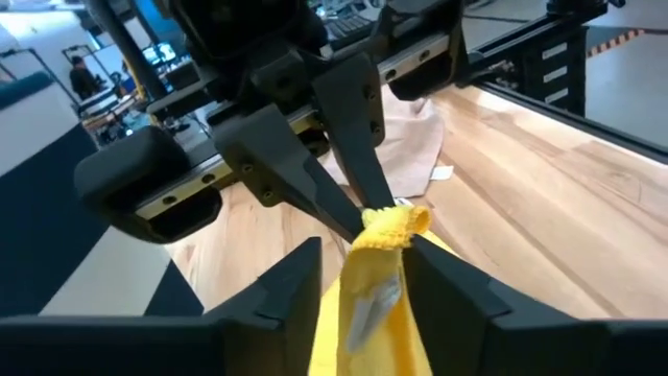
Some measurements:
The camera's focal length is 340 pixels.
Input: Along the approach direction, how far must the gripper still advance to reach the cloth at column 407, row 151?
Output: 37.6 centimetres
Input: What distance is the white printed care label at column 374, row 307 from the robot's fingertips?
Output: 1.9 centimetres
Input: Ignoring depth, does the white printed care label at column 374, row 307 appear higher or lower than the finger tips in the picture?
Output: lower
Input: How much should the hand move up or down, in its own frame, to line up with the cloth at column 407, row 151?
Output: down by 5.6 centimetres
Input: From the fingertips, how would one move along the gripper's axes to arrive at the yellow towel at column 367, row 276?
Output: left by 0.0 centimetres, then down by 0.7 centimetres, then back by 0.4 centimetres
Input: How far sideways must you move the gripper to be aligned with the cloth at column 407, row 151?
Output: right by 8.9 centimetres
